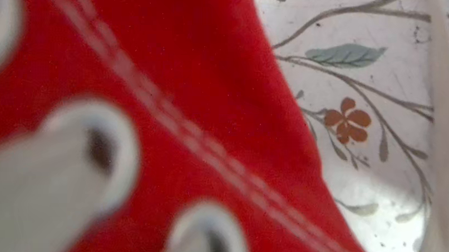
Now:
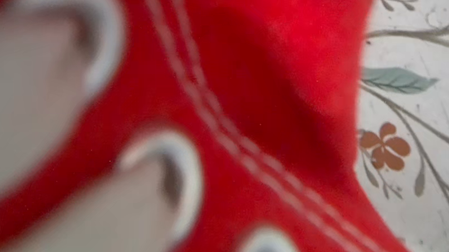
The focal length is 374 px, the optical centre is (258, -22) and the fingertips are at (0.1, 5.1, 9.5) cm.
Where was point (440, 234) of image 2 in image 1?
[409, 193]
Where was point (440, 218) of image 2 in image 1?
[406, 177]
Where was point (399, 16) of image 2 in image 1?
out of view
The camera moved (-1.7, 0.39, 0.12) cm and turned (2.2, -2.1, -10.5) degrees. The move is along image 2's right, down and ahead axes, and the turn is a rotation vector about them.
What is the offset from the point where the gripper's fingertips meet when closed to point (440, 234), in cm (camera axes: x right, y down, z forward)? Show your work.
Same point in image 1: (409, 193)
Lens distortion: small
With the camera's turn undone = (409, 193) rotated by (-2.2, 2.1, 10.5) degrees = (384, 242)
Disparity in x = 384 - 440 = -56 px
Pixels from centre = 384 - 258 = 126 px
Depth = (focal length * move right - pixels from centre * move ahead) / disparity = (374 * (-1.7) - 126 * 0.12) / (-56) = (-635.8 - 15.12) / (-56) = -650.92 / (-56) = 11.6 cm
Right of the camera ~ 5.7 cm
Down from the camera ~ 7.4 cm
Offset = (right, down, depth) - fingertips = (5.7, 7.4, 11.6) - (0.1, 5.1, 9.5) = (5.6, 2.3, 2.1) cm
If I closed now, would that point be between the fingertips? no
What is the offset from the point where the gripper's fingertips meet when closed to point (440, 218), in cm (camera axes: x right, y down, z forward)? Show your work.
Same point in image 1: (406, 177)
Lens distortion: small
With the camera's turn undone = (406, 177) rotated by (-2.2, 2.1, 10.5) degrees = (384, 225)
Disparity in x = 384 - 440 = -56 px
Pixels from centre = 384 - 258 = 126 px
Depth = (focal length * move right - pixels from centre * move ahead) / disparity = (374 * (-1.7) - 126 * 0.12) / (-56) = (-635.8 - 15.12) / (-56) = -650.92 / (-56) = 11.6 cm
Right of the camera ~ 5.7 cm
Down from the camera ~ 7.0 cm
Offset = (right, down, depth) - fingertips = (5.7, 7.0, 11.6) - (0.1, 5.1, 9.5) = (5.6, 1.9, 2.1) cm
If I closed now, would that point be between the fingertips? no
